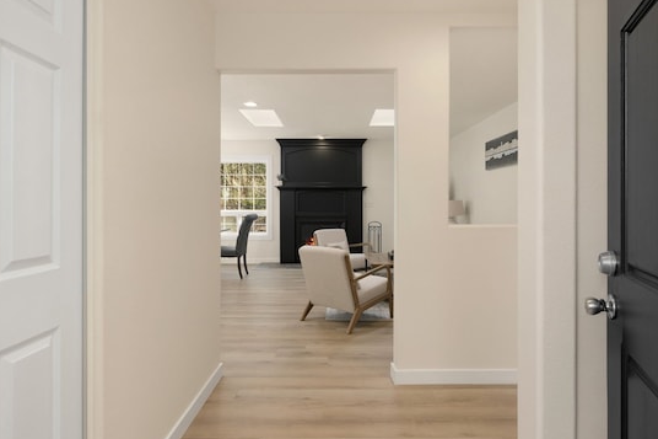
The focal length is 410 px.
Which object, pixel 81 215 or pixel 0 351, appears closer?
pixel 0 351

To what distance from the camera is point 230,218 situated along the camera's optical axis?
28.9 feet

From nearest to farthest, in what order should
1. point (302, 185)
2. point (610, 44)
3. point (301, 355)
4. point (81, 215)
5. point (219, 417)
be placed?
point (610, 44) < point (81, 215) < point (219, 417) < point (301, 355) < point (302, 185)

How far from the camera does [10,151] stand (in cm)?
114

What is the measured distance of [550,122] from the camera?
112 centimetres

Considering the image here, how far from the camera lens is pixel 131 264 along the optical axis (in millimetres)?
1680

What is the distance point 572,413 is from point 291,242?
735cm

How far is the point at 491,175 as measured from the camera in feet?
19.2

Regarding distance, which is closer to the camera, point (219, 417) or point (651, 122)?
point (651, 122)

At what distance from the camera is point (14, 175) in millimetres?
1159

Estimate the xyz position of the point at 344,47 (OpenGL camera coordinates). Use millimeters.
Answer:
(106, 1155, -2710)

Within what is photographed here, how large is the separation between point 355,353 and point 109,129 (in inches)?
99.4

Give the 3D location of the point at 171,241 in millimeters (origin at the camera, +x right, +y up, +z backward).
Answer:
(-780, -108, -2071)

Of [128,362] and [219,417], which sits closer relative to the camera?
[128,362]

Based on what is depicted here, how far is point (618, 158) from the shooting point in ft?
3.20

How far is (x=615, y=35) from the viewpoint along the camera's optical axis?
97 cm

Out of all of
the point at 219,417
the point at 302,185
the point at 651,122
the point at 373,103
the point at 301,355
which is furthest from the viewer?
the point at 302,185

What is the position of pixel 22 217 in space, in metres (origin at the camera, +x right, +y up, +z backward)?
(-0.87, 0.01, -1.20)

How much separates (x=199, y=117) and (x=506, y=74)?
108 inches

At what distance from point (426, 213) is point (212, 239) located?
1.44 m

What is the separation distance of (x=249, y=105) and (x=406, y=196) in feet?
11.4

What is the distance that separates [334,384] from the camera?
278 centimetres

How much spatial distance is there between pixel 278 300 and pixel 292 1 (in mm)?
3630
